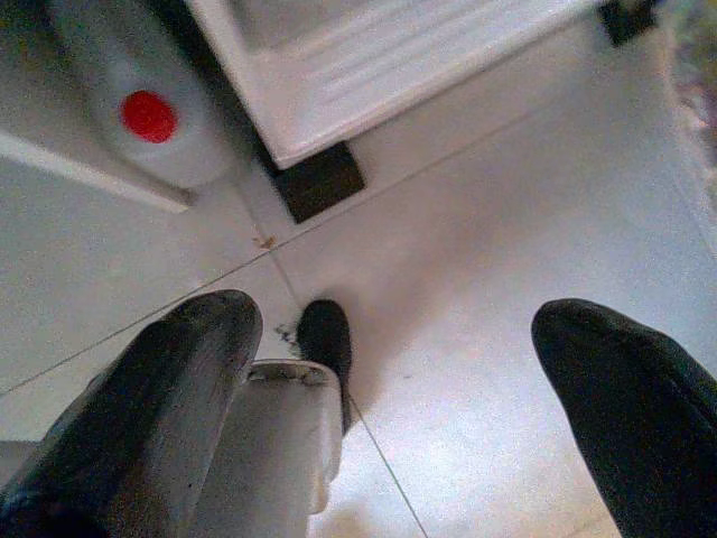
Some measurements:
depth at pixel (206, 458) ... 8 cm.
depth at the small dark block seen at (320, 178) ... 58 cm.
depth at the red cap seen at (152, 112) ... 38 cm.
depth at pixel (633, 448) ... 7 cm.
